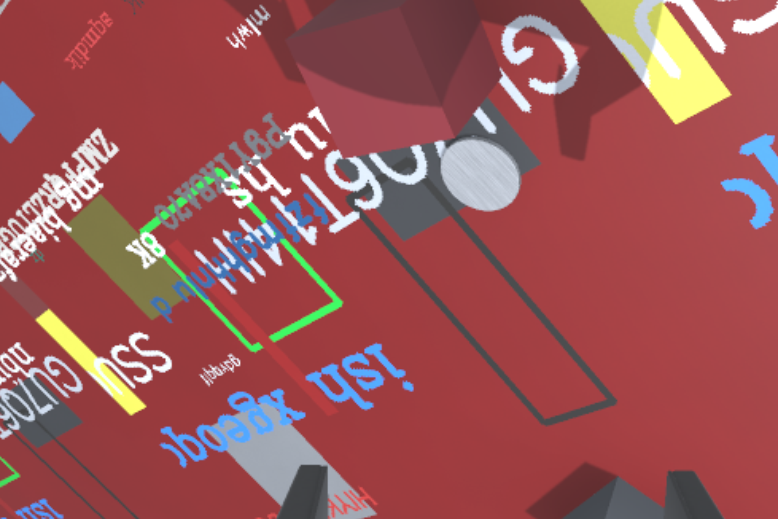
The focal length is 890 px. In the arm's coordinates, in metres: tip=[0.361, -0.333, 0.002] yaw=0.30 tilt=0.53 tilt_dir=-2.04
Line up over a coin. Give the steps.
Coin: pixel (481, 174)
Where the gripper would land: (621, 203)
Gap right in the image ≈ -0.039 m
Gap up in the image ≈ -0.001 m
Image right, in the arm's axes = (cos(yaw), sin(yaw)) = (cos(0.30), sin(0.30)) = (0.955, 0.296)
Image up, in the arm's axes = (-sin(yaw), cos(yaw)) = (-0.296, 0.955)
Move = gap right × image right + gap up × image up = -0.039 × (0.955, 0.296) + (-0.001) × (-0.296, 0.955) = (-0.037, -0.012) m
Target = tip + move = (0.361, -0.333) + (-0.037, -0.012) = (0.324, -0.345) m
Distance to move = √((-0.037)² + (-0.012)²) = 0.039 m
Lined up already (within 0.02 m)? 0.039 ≥ 0.02, so no
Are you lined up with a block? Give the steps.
Block: pixel (398, 61)
Where the gripper would land: (621, 203)
Gap right in the image ≈ -0.049 m
Gap up in the image ≈ 0.048 m
Image right, in the arm's axes = (cos(yaw), sin(yaw)) = (cos(0.30), sin(0.30)) = (0.955, 0.296)
Image up, in the arm's axes = (-sin(yaw), cos(yaw)) = (-0.296, 0.955)
Move = gap right × image right + gap up × image up = -0.049 × (0.955, 0.296) + 0.048 × (-0.296, 0.955) = (-0.061, 0.031) m
Target = tip + move = (0.361, -0.333) + (-0.061, 0.031) = (0.300, -0.302) m
Distance to move = √((-0.061)² + 0.031²) = 0.068 m
Lined up (within 0.02 m)? 0.068 ≥ 0.02, so no
